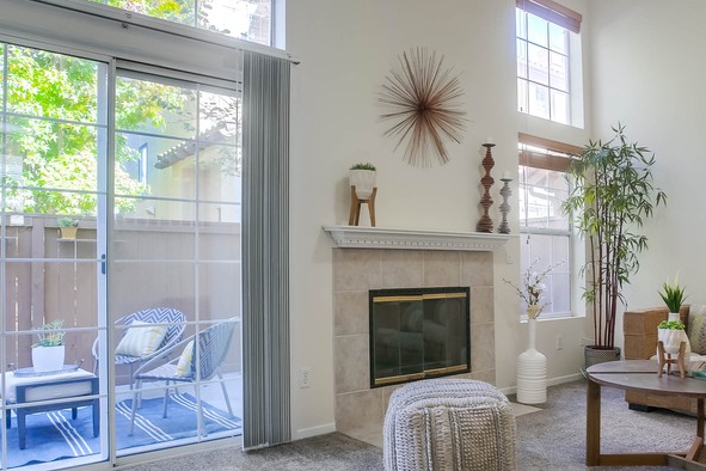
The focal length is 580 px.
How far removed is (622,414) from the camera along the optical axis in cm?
380

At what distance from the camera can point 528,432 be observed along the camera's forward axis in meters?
3.42

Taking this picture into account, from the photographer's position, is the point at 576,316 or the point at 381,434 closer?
the point at 381,434

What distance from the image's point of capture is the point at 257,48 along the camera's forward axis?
11.5 ft

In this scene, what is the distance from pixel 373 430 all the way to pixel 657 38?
4.06m

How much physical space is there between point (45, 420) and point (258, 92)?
214cm

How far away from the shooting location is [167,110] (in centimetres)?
345

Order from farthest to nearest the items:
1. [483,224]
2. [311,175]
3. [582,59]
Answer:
[582,59] > [483,224] > [311,175]

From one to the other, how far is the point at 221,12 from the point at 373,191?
4.51 ft

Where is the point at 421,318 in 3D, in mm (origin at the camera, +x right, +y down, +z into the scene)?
(493, 588, 4038)

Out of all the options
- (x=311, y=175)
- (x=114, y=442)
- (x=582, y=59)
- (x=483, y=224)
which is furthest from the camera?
(x=582, y=59)

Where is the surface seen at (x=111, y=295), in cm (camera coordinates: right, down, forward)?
(-122, 32, 316)

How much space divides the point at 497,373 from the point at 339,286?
5.22 ft

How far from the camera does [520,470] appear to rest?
9.05 ft

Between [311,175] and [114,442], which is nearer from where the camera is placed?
[114,442]

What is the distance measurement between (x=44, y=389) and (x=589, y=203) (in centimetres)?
406

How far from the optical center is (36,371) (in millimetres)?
3059

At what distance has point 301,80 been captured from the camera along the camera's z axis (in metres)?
3.68

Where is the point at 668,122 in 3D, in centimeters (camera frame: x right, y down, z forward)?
(270, -97, 472)

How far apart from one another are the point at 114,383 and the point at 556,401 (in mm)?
2998

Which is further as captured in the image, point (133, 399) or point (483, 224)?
point (483, 224)

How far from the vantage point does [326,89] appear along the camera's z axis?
3.77m

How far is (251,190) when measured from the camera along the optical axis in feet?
11.1
